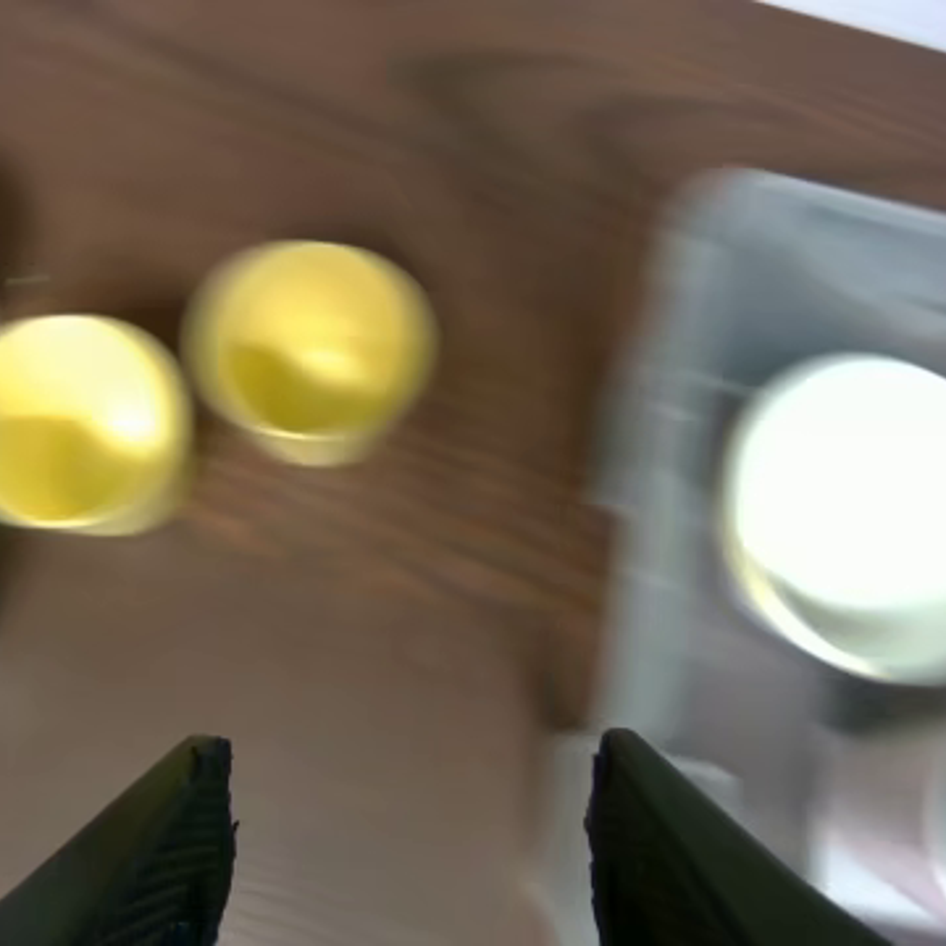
left or right of the gripper, the yellow cup near <61, 424>?
=> left
Looking at this photo, what's the depth of the yellow cup near <61, 424>, in millimeters? Just the number.
=> 357
